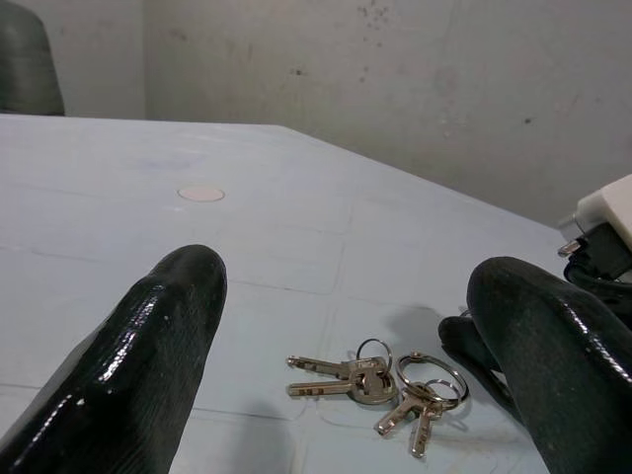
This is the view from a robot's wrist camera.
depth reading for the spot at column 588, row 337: 6.5 cm.
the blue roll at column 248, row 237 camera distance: Can't see any blue roll.
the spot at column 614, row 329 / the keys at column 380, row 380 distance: 15.9 cm.
